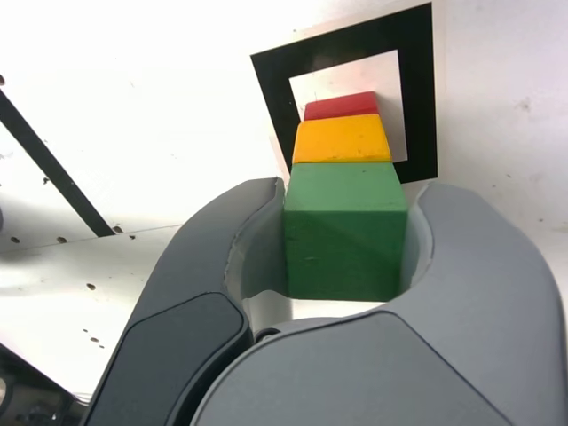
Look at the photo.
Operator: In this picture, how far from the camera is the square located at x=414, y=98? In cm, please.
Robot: Approximately 20.0 centimetres.
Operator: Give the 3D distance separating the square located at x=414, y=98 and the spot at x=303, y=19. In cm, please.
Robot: Looks like 7.7 centimetres.
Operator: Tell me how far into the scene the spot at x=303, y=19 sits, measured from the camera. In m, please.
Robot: Depth: 0.182 metres.
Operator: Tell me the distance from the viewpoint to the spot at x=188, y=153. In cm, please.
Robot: Its depth is about 24.3 centimetres.
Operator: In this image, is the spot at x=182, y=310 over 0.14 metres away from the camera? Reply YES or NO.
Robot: NO
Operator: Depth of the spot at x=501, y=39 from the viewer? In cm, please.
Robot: Maybe 17.6 centimetres.
